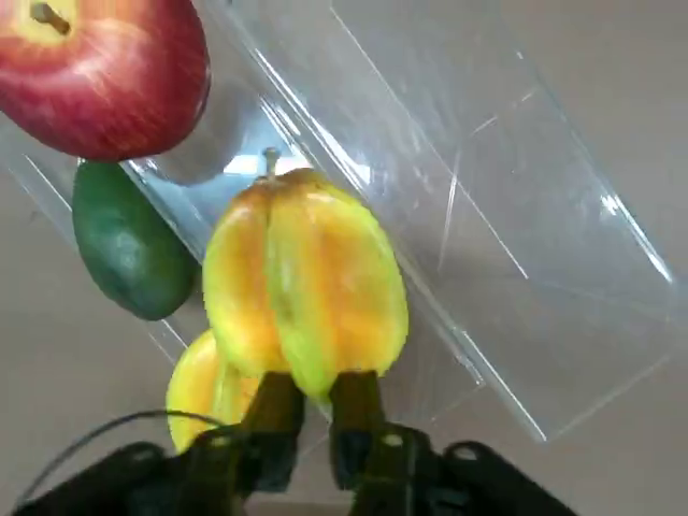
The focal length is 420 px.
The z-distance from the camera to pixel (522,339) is 304 mm.
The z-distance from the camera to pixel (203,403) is 225 mm.
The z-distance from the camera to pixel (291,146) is 287 mm.
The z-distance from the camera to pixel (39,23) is 133 mm.
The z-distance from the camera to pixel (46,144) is 151 mm.
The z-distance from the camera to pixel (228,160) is 288 mm.
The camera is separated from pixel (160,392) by 313 mm.
